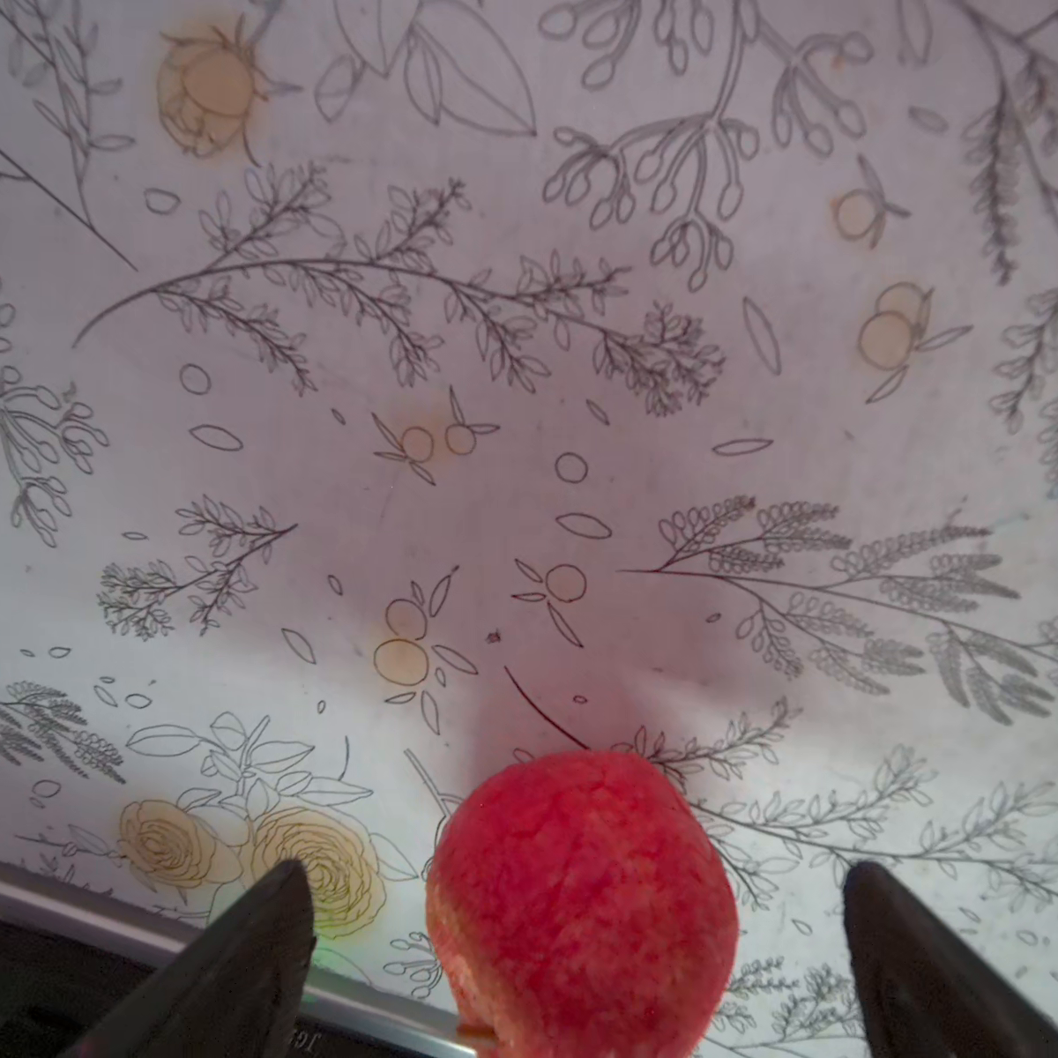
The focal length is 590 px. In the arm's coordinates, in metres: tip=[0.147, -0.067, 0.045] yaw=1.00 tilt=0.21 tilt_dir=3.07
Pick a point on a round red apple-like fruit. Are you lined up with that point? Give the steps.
Round red apple-like fruit: at (583, 916)
Spot straight below the gripper: (579, 890)
Error right in the image ~ 0.001 m
Error up in the image ~ 0.002 m
Image right, in the arm's axes = (cos(yaw), sin(yaw)) = (cos(1.00), sin(1.00)) = (0.540, 0.841)
Image up, in the arm's axes = (-sin(yaw), cos(yaw)) = (-0.841, 0.540)
Move = error right * image right + error up * image up = 0.001 * (0.540, 0.841) + 0.002 * (-0.841, 0.540) = (-0.001, 0.002) m
Goal = tip + move = (0.147, -0.067) + (-0.001, 0.002) = (0.146, -0.065) m
Distance to move = sqrt((-0.001)**2 + 0.002**2) = 0.002 m
Lined up (within 0.02 m)? 0.002 < 0.02, so yes
